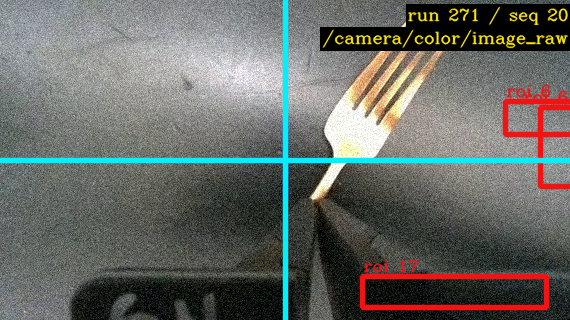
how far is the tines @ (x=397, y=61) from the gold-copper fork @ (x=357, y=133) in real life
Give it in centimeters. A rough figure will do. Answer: 3 cm
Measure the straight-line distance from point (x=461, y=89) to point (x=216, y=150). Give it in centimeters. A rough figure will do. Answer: 10 cm
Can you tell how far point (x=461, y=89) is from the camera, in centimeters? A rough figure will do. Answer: 12 cm
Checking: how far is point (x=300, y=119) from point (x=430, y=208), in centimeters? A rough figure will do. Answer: 7 cm
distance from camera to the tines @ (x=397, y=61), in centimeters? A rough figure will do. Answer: 12 cm
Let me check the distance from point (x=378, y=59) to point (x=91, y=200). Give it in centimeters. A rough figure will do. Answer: 13 cm
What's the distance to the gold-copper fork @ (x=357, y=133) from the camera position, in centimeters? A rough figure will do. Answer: 12 cm
